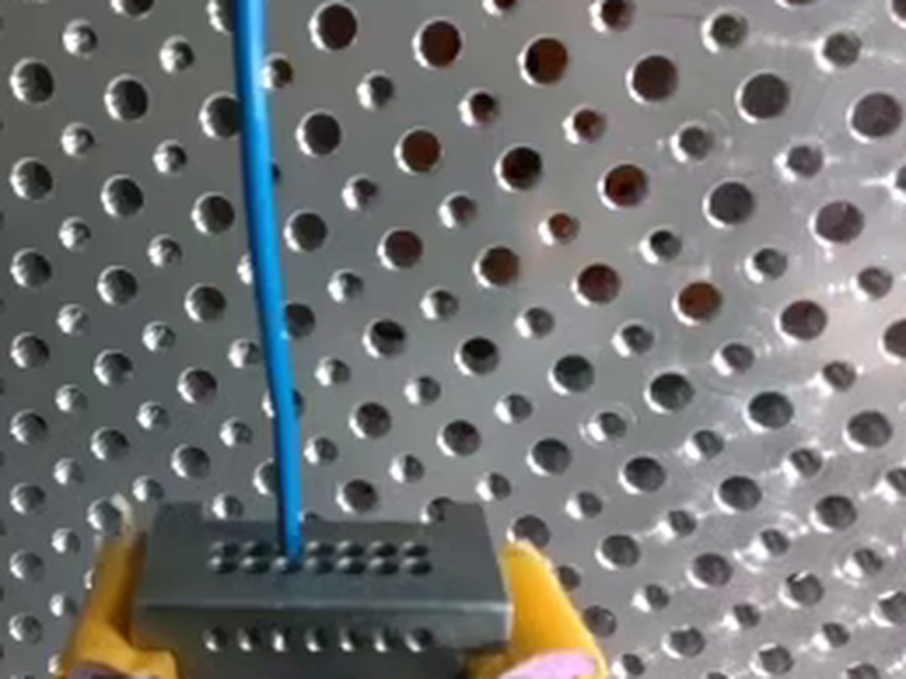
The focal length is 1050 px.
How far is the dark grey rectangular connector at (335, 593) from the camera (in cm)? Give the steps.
True size ≈ 4.0 cm
Endpoints: (138, 593), (505, 593)
Size in the image = 505 − 138 = 367 px
Distance = focal length × true size ÷ size in the image = 1050 × 4.0 ÷ 367 = 11.4 cm
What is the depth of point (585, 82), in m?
0.198
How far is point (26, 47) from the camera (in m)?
0.213
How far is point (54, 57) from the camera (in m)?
0.213
